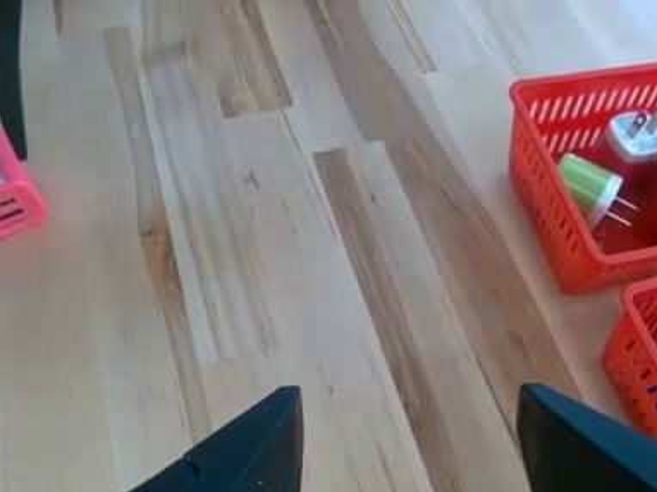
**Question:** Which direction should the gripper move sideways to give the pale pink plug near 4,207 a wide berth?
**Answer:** right

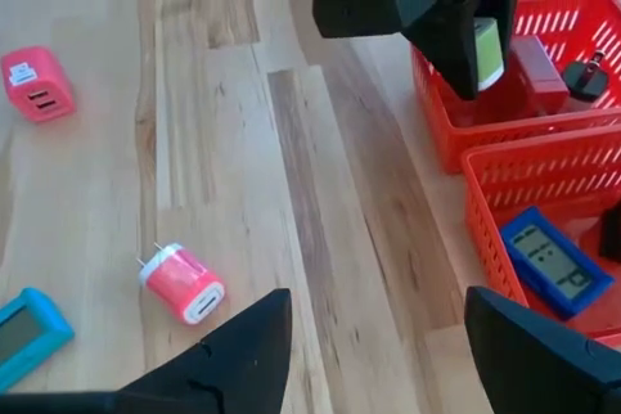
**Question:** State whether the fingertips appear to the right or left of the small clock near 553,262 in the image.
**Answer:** left

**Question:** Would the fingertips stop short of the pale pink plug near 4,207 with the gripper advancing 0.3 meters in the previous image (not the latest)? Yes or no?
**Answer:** no

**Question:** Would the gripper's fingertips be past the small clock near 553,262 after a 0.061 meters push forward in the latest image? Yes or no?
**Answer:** no

